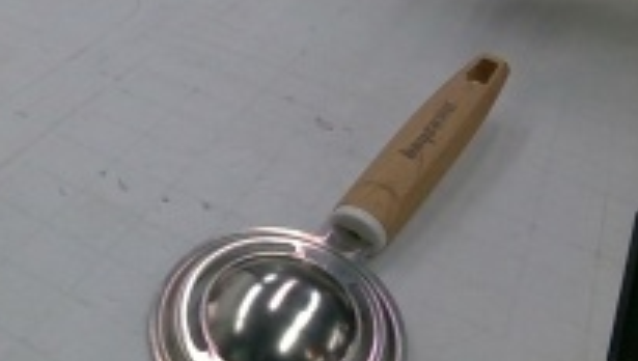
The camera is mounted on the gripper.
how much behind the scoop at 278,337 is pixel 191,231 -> 1.2 inches.
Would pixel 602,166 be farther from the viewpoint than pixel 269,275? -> Yes.
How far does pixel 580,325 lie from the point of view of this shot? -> 9.0 inches.
